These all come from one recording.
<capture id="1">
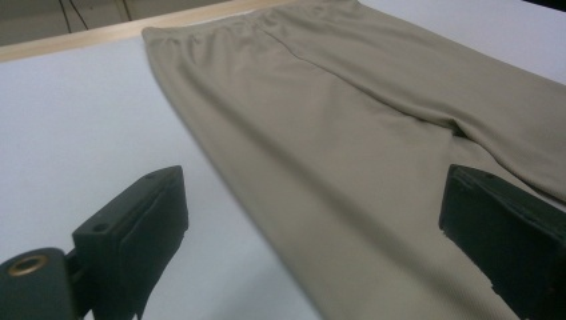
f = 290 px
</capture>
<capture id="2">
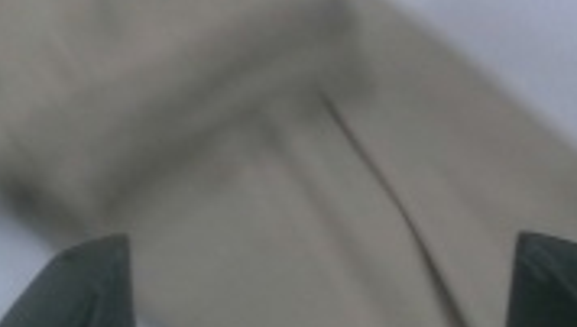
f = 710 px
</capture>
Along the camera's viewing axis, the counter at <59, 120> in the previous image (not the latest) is 22.3 centimetres out.
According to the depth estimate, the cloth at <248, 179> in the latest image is 21.4 centimetres from the camera.
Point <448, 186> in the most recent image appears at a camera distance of 23.3 centimetres.
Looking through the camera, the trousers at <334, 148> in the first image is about 21.5 centimetres away.
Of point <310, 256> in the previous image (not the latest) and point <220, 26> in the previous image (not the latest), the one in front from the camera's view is point <310, 256> in the previous image (not the latest).
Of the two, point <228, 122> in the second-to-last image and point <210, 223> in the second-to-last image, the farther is point <228, 122> in the second-to-last image.
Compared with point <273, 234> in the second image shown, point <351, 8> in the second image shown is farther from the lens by 8.3 centimetres.
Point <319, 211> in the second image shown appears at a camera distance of 21.2 centimetres.
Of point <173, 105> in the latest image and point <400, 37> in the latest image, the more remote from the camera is point <400, 37> in the latest image.
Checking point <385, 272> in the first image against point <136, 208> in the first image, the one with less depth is point <136, 208> in the first image.
